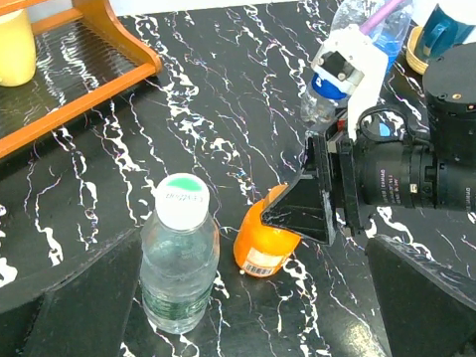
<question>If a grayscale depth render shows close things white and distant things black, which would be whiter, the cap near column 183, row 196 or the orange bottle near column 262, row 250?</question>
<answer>the cap</answer>
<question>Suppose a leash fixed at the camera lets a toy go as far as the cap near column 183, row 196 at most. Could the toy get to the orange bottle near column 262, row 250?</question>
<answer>no</answer>
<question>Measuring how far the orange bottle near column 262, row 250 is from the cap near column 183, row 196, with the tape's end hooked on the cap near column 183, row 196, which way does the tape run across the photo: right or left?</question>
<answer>right</answer>
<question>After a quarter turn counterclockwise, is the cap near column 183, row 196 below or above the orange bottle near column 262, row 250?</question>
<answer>below</answer>
